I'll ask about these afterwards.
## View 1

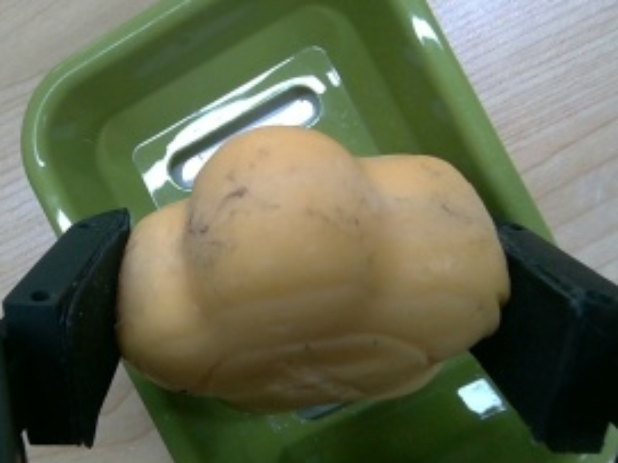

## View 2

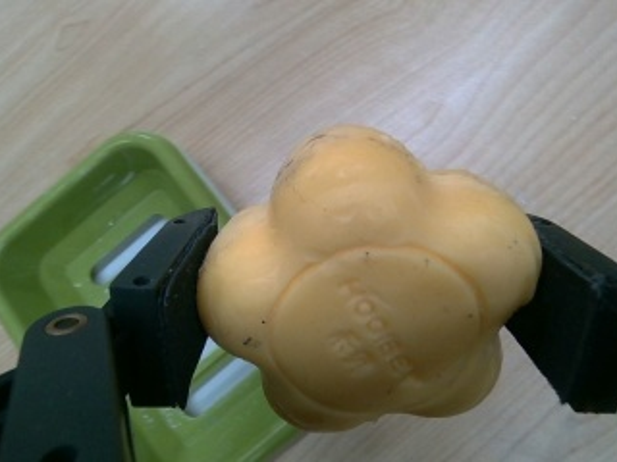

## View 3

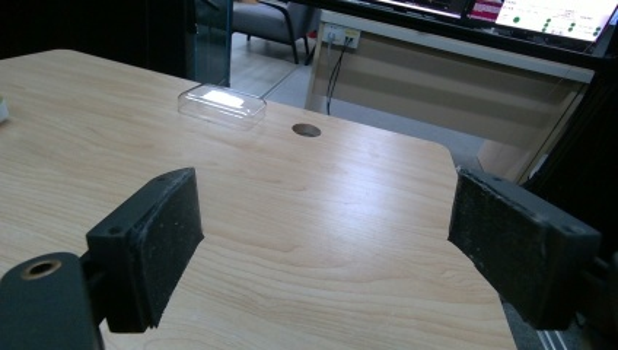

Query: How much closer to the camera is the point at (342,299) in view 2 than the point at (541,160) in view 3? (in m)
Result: 1.231 meters.
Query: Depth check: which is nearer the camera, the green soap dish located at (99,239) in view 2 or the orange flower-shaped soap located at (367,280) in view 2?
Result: The orange flower-shaped soap.
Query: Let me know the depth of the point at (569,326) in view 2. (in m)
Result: 0.071 meters.
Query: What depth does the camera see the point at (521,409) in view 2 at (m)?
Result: 0.165 meters.
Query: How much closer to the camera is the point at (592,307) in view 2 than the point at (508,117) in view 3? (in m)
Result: 1.211 meters.
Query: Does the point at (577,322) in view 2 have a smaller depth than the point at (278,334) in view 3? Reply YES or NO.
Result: YES.
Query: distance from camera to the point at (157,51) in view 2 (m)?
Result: 0.209 meters.
